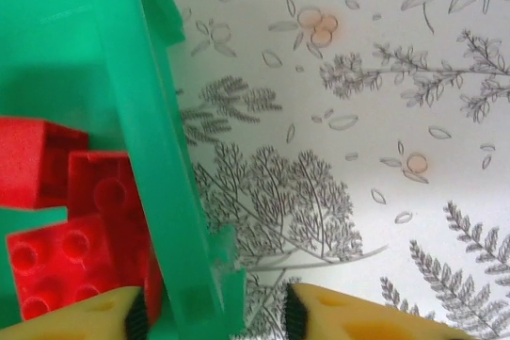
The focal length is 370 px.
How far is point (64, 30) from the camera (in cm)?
16.1
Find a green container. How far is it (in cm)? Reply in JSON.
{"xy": [53, 27], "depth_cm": 16.1}
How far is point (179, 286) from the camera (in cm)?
7.3
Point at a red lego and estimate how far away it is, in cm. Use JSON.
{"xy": [5, 162], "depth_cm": 12.6}
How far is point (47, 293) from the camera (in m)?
0.117
